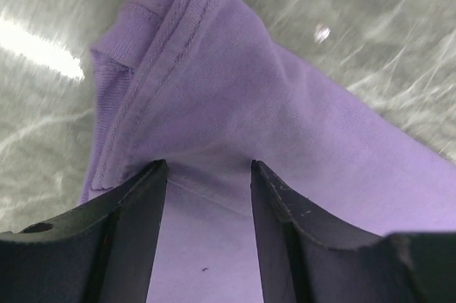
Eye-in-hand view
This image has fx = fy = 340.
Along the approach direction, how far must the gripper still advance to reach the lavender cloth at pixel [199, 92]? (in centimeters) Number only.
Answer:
1.5
